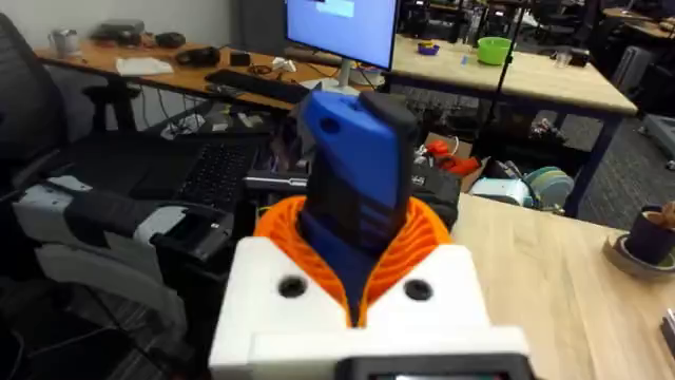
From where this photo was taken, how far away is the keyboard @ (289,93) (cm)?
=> Around 166.1 cm.
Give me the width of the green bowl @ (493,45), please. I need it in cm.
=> About 16.8 cm across.
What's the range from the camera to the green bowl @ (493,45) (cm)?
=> Looks like 237.6 cm.
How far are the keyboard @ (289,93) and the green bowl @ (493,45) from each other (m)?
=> Best guess: 1.437 m.
